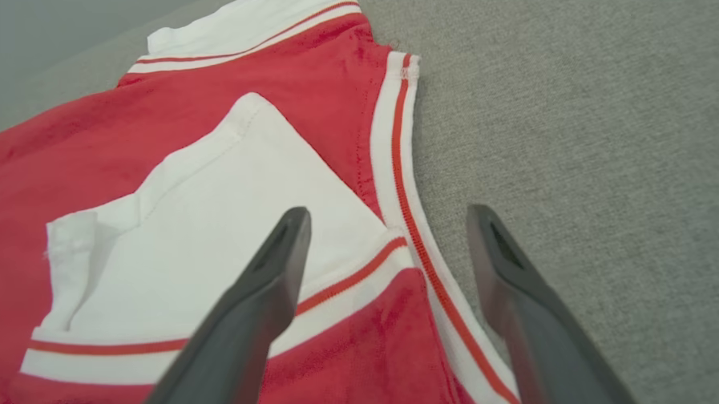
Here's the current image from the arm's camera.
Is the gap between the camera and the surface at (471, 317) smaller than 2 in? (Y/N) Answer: N
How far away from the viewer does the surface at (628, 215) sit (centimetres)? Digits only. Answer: 12.4
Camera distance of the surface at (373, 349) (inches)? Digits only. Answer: 4.8
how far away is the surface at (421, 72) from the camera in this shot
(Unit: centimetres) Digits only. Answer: 19.0
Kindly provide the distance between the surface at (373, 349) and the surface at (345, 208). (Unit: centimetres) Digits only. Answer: 5.0
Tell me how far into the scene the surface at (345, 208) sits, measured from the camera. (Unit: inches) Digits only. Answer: 5.8
